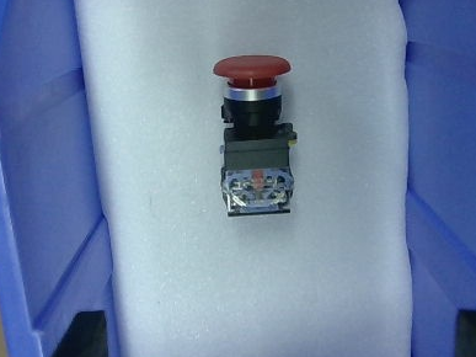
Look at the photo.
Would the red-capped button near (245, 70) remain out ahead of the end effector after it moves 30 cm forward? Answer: No
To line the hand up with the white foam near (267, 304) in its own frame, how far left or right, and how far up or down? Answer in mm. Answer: 1 mm to the right and 71 mm down
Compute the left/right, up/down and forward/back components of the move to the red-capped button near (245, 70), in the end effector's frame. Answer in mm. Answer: 12 mm to the left, 66 mm up and 119 mm forward
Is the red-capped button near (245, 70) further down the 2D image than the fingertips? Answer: No
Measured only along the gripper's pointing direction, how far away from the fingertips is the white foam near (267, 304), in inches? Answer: 6.5 in
